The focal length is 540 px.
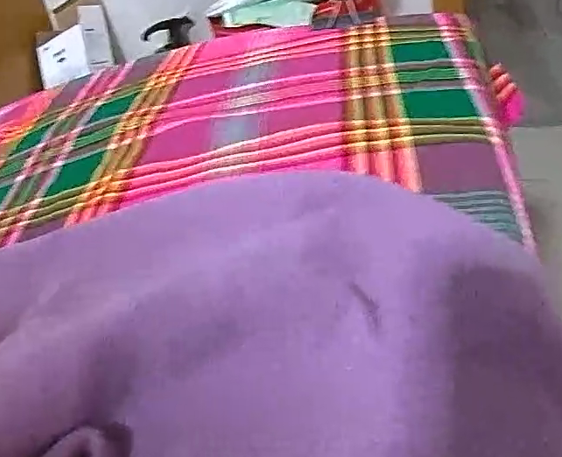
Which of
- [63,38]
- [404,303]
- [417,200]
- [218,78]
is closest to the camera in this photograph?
[404,303]

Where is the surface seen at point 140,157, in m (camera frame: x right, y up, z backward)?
(-0.079, 0.043, -0.295)

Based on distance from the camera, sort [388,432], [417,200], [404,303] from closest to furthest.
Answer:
[388,432] < [404,303] < [417,200]

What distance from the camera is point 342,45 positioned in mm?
353

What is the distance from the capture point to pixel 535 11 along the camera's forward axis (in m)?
1.26

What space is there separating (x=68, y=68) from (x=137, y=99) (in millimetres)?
999

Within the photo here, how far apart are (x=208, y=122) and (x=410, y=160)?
0.13 metres

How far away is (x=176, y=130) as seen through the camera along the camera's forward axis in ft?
1.01

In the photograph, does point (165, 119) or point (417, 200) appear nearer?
point (417, 200)

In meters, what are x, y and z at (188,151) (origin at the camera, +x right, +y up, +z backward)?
(-0.050, 0.042, -0.283)

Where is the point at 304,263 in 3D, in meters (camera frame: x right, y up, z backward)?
(0.007, -0.011, -0.168)

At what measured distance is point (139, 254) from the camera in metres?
0.20

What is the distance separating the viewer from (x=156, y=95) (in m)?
0.36

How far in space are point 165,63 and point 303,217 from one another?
291 mm

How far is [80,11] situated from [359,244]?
1270 mm

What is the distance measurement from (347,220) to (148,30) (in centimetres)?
118.4

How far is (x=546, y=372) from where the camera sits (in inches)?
5.03

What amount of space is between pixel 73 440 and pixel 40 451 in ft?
0.04

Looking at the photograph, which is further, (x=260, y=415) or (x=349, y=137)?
(x=349, y=137)

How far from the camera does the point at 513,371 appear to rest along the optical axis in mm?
130

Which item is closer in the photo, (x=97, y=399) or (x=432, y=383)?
(x=432, y=383)

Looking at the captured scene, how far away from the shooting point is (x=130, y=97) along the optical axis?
0.38m

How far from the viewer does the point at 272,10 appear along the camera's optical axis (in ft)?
3.02
